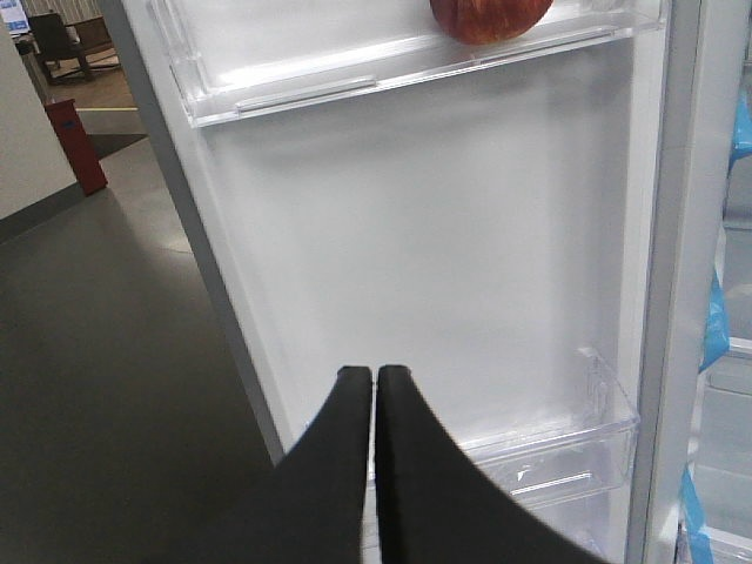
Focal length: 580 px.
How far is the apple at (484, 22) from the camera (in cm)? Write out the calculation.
Physical span ≈ 5.5 cm
Opposite edges: (437, 22), (537, 22)
Apparent span = 537 − 437 = 100 px
Distance from the camera = focal length × physical span / apparent span = 580 × 5.5 / 100 = 31.9 cm
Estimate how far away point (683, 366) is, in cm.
52.6
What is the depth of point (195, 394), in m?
1.913
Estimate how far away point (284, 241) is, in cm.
40.3
